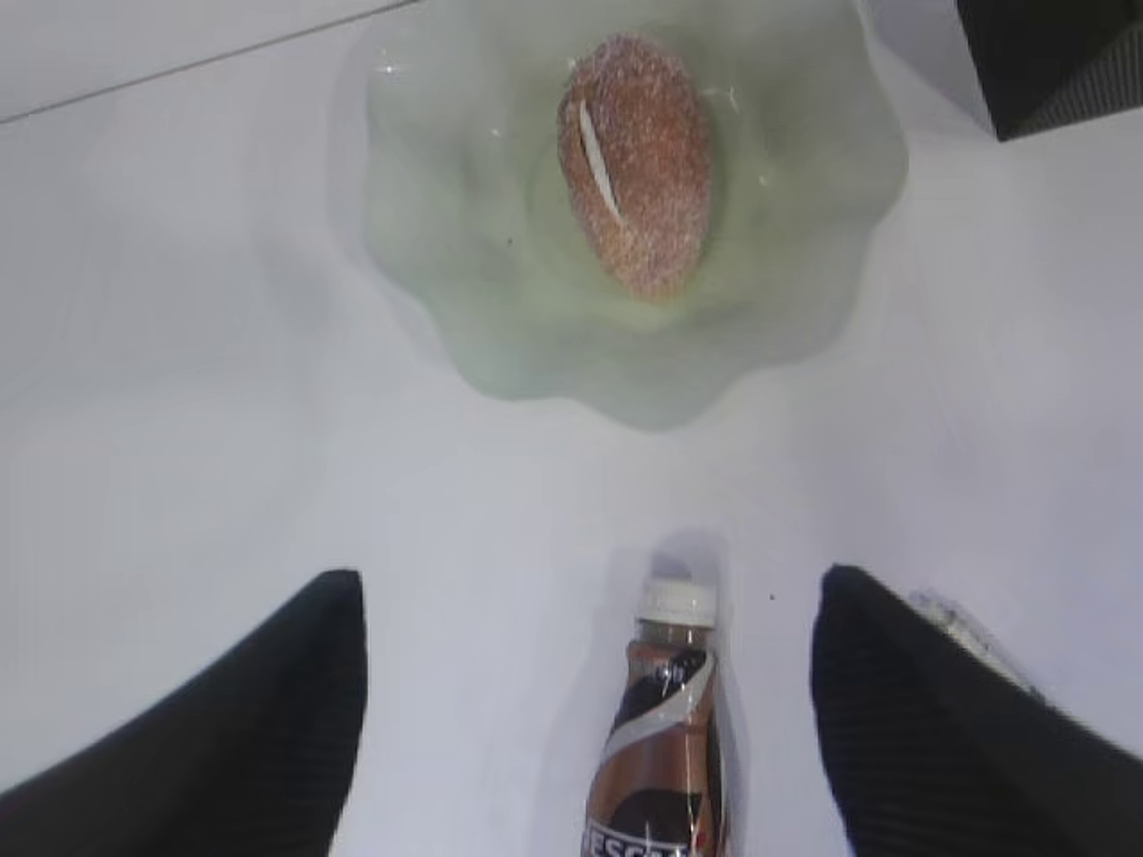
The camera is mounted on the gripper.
Input: If you slide a sheet of paper up over the printed photo from its bottom edge, which of the bread near (633, 120) or the bottle near (656, 802) gets hidden first?
Output: The bottle
Input: If the photo is cropped starting at the lower edge, would the bread near (633, 120) be removed before the bottle near (656, 802)?
Output: No
